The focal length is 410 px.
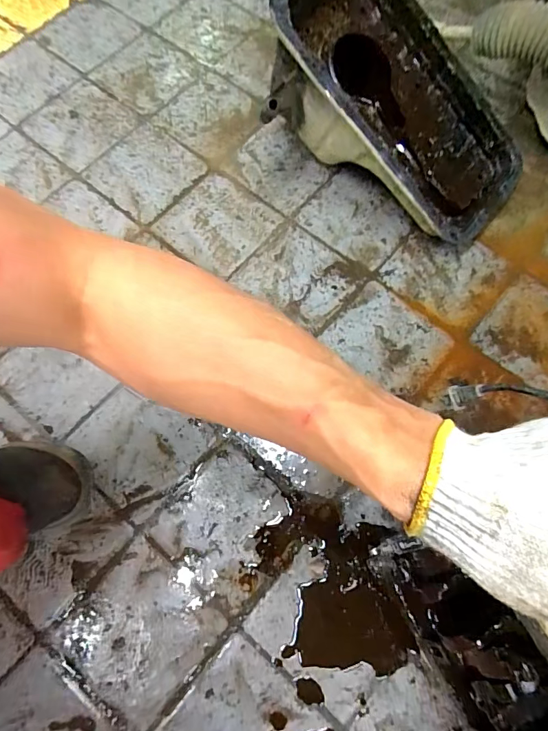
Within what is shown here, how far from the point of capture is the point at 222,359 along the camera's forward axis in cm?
23.0

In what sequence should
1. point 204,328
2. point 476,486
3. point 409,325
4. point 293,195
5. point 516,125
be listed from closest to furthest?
1. point 476,486
2. point 204,328
3. point 409,325
4. point 293,195
5. point 516,125

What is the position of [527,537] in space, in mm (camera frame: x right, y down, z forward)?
(107, 74, 170)

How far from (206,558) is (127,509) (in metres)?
0.114

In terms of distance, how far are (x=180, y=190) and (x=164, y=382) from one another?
0.516 metres

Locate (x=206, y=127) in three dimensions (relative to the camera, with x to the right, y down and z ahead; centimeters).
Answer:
(-11.3, -38.2, 71.3)

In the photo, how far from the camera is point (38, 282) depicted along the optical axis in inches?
8.16

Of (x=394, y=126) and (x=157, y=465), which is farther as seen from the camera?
(x=394, y=126)

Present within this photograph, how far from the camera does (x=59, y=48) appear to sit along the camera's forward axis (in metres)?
0.790

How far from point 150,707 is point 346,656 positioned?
0.714 ft

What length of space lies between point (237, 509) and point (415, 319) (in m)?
0.352

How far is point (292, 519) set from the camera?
47.9 cm

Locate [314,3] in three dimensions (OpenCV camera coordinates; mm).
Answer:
(51, -466, 592)

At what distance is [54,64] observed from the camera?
0.779 metres

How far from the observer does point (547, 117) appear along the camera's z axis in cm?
69.2

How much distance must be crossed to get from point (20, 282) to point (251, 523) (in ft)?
1.220

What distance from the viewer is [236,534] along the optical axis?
47.2cm

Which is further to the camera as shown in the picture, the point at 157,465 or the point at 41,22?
the point at 41,22

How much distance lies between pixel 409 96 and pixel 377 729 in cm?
81.8

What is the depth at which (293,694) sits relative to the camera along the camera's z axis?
409 mm

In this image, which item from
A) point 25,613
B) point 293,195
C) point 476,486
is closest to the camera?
point 476,486

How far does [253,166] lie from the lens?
0.687 meters
